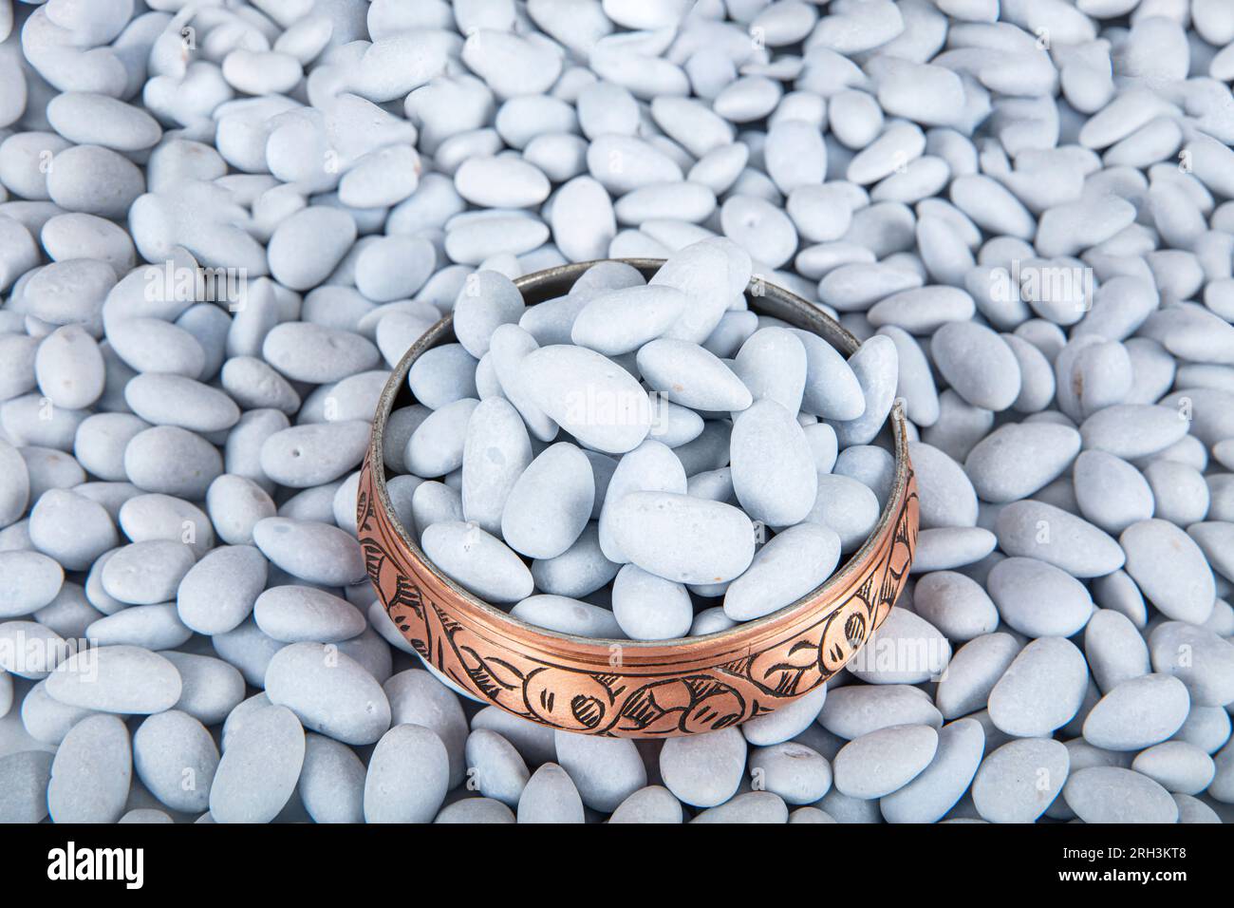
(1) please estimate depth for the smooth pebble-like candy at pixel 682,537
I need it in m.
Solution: 0.273 meters
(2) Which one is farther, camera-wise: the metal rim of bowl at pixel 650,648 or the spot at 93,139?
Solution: the spot at 93,139
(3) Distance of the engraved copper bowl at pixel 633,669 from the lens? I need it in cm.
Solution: 27.3 centimeters
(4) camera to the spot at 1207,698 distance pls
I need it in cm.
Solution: 30.6 centimeters
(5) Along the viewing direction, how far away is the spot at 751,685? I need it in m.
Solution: 0.280 meters
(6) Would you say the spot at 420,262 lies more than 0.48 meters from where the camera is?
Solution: nope
